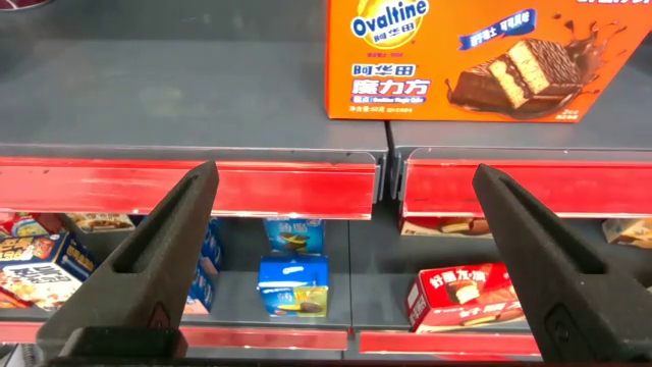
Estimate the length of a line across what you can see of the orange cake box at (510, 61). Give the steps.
True size ≈ 17.3 cm
Edge pixels: (326, 61), (626, 61)
Size in pixels = 626 - 326 = 300 px
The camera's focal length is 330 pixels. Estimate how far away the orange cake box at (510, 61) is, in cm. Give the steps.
Distance = focal length * true size / size in pixels = 330 * 17.3 / 300 = 19.0 cm
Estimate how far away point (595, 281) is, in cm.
7.5
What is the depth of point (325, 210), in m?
0.232
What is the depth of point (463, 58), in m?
0.195
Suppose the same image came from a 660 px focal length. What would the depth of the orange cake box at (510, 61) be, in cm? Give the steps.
Distance = focal length * true size / size in pixels = 660 * 17.3 / 300 = 38.1 cm
